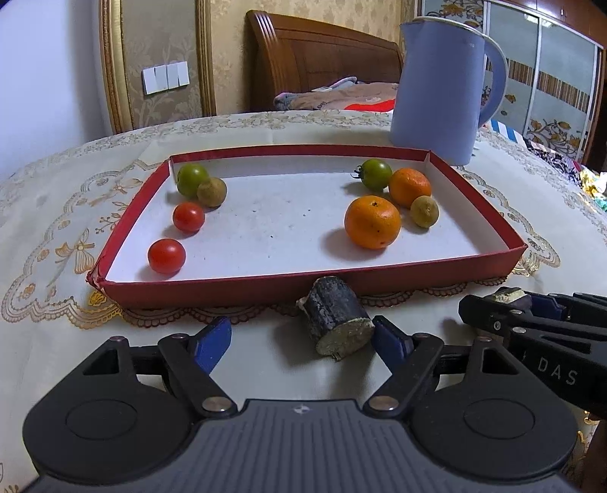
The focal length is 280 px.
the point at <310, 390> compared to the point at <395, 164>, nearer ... The point at <310, 390>
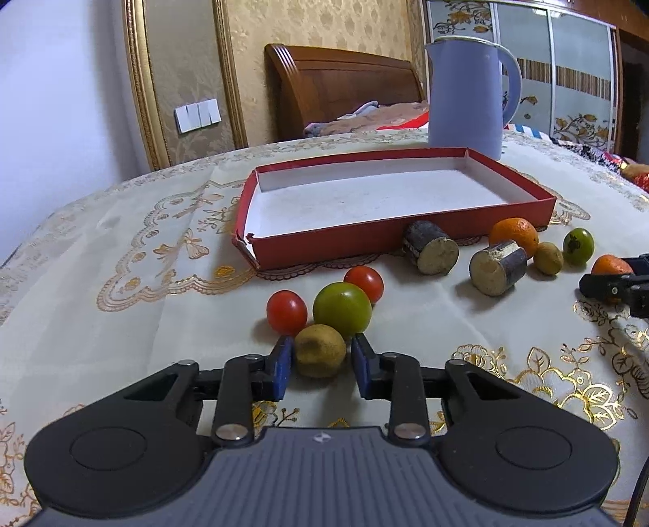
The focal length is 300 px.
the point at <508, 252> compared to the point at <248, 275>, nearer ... The point at <508, 252>
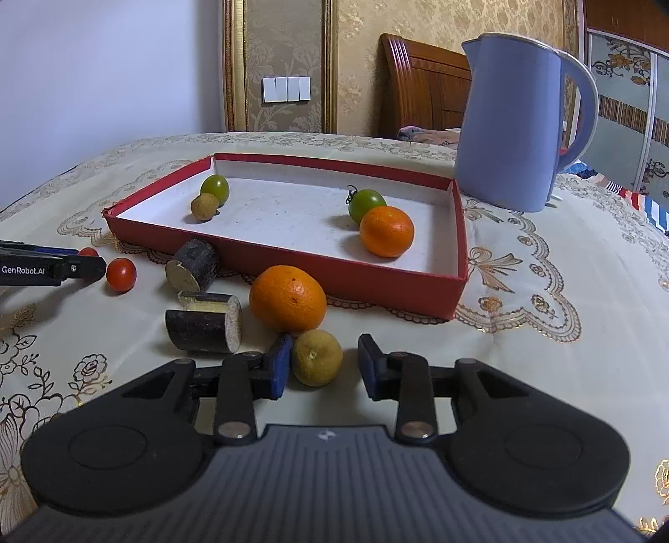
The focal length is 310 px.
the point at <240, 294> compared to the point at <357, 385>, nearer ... The point at <357, 385>
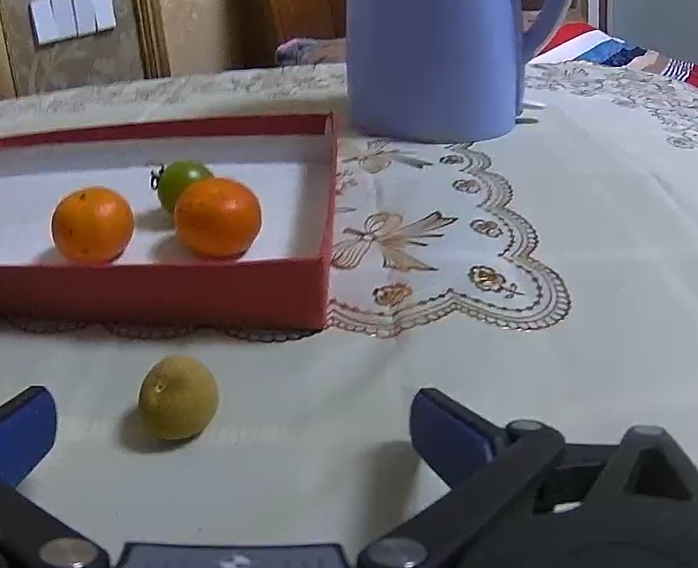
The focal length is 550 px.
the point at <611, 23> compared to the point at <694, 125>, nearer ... The point at <694, 125>
